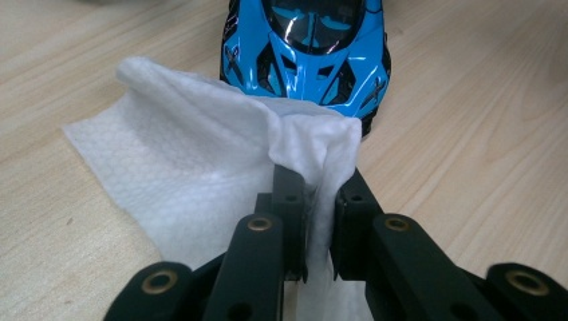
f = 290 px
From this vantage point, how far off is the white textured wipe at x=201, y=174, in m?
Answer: I'd estimate 0.095 metres.
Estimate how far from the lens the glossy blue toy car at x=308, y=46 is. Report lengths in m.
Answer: 0.113 metres.
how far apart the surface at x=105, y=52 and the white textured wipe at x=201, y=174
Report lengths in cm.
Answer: They're about 7.3 centimetres apart.
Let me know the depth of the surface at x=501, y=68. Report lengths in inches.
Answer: Approximately 6.6 inches.
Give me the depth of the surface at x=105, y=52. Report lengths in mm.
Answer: The depth is 120 millimetres.
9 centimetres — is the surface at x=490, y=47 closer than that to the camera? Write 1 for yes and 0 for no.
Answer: 0
